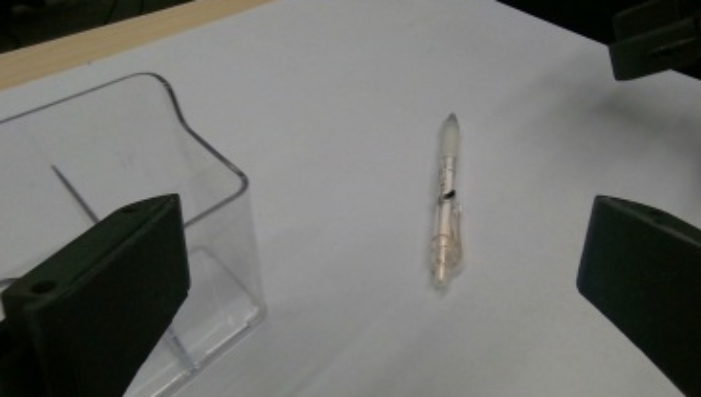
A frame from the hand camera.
Query: Camera-wise, the point at <12, 2> or the point at <347, 41>, which is closer? Use a full sentence.
Result: The point at <12, 2> and the point at <347, 41> differ in depth, and the closer of them is the point at <347, 41>.
Query: the depth at the point at <242, 396>? Use a full sentence.
Result: The picture puts the point at <242, 396> at a depth of 17.3 centimeters.
Query: Compute the depth difference, the point at <613, 165> minus the point at <435, 211>. Use a full sentence.
Result: The point at <613, 165> is farther from the camera than the point at <435, 211> by 4.2 centimeters.
